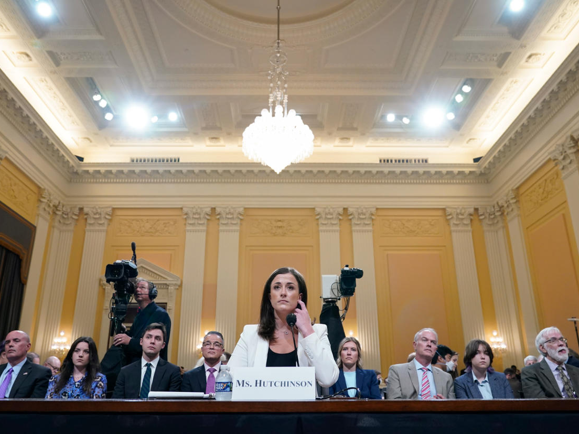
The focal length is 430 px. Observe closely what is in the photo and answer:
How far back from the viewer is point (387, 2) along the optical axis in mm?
7877

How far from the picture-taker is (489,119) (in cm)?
1101

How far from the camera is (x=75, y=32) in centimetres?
817

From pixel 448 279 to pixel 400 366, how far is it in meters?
8.28

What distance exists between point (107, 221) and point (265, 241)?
4.33 meters

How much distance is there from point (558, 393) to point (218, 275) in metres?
8.59

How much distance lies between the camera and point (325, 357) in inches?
75.6

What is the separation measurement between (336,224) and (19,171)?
7.79m

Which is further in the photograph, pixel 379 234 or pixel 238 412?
pixel 379 234

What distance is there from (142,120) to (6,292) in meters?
5.08

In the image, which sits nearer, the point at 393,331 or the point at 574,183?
the point at 574,183

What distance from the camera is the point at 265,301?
2.26 meters

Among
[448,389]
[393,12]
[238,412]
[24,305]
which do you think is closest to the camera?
[238,412]

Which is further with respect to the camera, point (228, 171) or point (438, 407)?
point (228, 171)

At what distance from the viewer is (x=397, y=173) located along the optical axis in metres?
12.0

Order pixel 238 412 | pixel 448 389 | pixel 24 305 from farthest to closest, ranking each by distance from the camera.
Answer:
pixel 24 305 → pixel 448 389 → pixel 238 412

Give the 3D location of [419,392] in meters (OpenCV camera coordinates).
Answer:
(1.11, 1.50, 3.70)

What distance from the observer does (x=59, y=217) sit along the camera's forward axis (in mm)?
11463

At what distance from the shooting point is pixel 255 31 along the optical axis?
854 centimetres

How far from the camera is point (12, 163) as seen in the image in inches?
372

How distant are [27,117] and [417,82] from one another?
8.59 metres

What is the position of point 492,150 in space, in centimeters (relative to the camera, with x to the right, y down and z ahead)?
(523, -171, 1118)

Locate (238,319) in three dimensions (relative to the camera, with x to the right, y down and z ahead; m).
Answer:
(-1.28, 2.60, 10.97)
